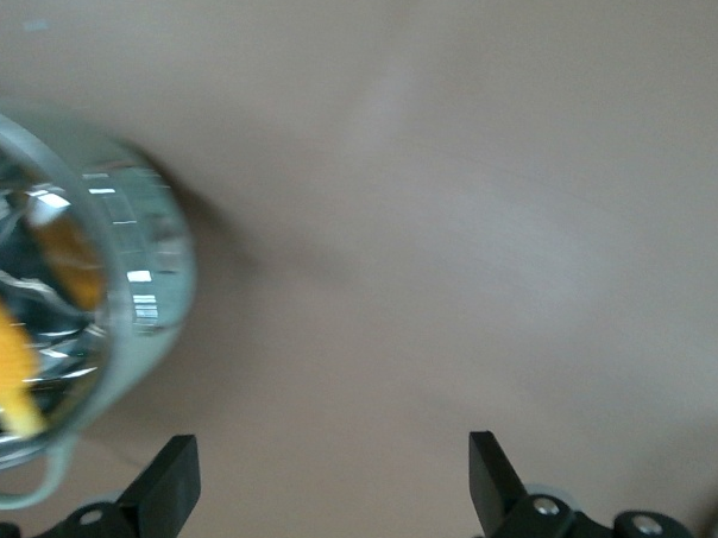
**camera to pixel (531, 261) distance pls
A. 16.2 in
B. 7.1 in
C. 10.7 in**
A.

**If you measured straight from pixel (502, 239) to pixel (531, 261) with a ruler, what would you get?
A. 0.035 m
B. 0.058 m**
A.

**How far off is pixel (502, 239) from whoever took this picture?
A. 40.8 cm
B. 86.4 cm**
A.

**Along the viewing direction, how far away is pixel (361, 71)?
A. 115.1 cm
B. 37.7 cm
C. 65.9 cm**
B.

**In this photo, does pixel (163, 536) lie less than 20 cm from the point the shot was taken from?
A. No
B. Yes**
B.

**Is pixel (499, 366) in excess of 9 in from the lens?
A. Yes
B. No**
A.

